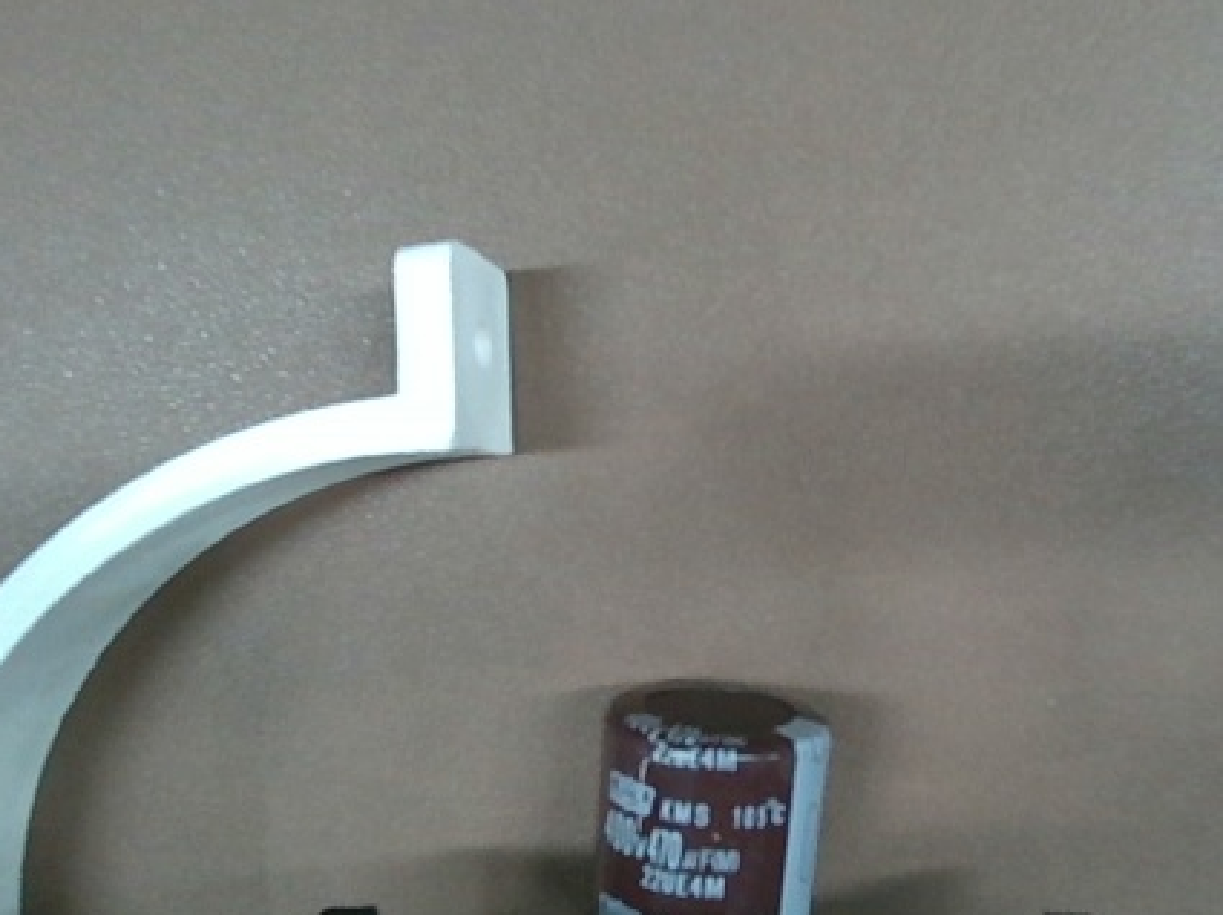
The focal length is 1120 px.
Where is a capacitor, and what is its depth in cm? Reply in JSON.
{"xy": [703, 887], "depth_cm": 13.7}
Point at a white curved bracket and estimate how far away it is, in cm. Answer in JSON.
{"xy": [110, 568], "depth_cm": 13.8}
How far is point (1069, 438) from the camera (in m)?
0.157
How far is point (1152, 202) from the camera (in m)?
0.153
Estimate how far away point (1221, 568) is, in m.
0.160
